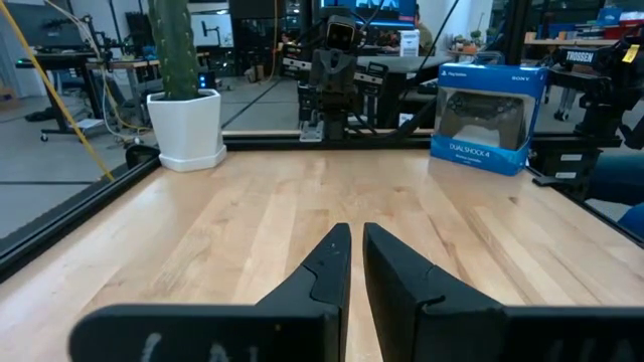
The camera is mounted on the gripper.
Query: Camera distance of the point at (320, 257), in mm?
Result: About 78 mm from the camera.
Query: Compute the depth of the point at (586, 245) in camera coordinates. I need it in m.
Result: That's 0.382 m.
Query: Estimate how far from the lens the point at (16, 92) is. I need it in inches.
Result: That's 208.2 in.
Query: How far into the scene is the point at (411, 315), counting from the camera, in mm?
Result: Estimated at 62 mm.
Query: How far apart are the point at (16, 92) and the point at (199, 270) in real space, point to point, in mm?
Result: Approximately 7143 mm.
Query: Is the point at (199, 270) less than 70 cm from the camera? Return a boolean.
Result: True
